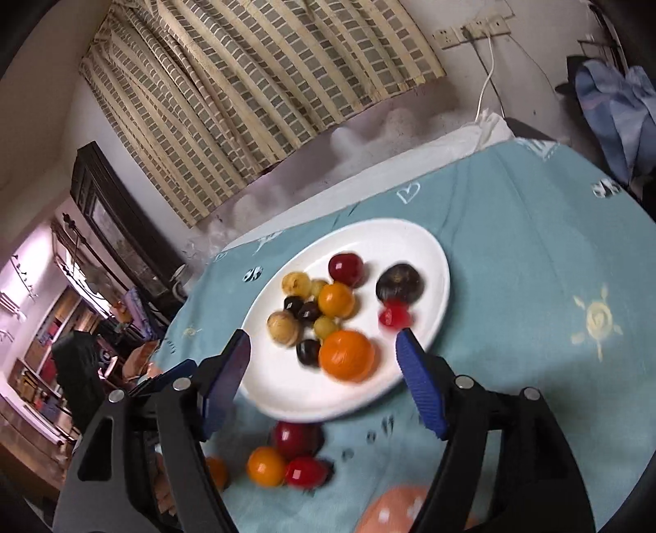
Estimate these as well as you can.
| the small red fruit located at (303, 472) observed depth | 14 cm |
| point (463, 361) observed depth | 16 cm |
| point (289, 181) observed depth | 111 cm |
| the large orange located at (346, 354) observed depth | 18 cm |
